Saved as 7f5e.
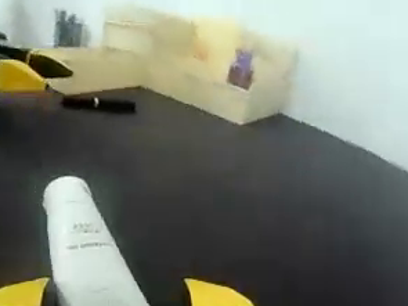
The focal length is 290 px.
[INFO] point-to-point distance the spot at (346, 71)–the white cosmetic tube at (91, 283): 0.58 m
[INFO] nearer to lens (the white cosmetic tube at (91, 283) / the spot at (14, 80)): The white cosmetic tube at (91, 283)
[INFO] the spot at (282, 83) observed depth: 0.55 m
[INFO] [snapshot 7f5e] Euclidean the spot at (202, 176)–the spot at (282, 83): 0.37 m
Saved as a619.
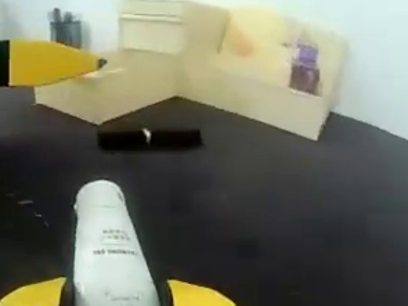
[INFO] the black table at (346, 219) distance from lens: 0.21 m
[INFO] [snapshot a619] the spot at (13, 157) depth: 0.21 m
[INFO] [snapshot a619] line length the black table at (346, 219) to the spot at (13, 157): 0.28 m
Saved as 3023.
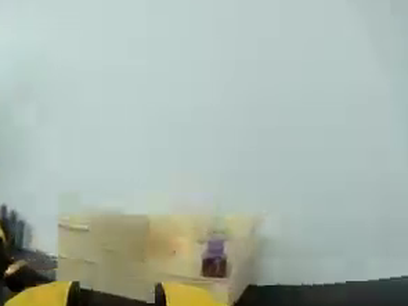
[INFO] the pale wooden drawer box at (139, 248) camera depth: 0.56 m
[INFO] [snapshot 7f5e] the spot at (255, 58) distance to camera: 0.54 m
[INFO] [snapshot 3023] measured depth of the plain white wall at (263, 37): 0.69 m
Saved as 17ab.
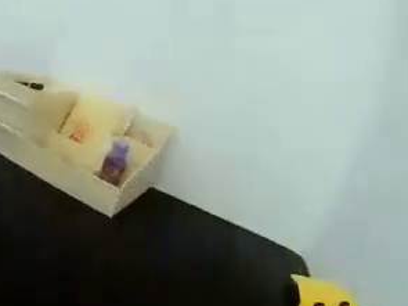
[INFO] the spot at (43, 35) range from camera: 0.63 m
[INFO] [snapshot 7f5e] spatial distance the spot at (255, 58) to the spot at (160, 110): 0.24 m
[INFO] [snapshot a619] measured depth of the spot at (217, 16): 0.46 m
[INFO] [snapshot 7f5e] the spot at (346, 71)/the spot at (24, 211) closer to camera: The spot at (24, 211)
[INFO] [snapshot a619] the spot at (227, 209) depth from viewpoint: 0.20 m
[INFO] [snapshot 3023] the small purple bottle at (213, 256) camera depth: 0.45 m
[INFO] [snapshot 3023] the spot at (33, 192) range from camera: 0.82 m
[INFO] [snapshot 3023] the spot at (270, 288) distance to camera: 0.55 m
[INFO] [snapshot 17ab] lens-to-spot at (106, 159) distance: 0.47 m
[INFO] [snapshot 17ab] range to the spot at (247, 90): 0.59 m
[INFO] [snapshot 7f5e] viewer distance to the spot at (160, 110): 0.42 m
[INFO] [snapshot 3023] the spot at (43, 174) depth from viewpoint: 0.82 m
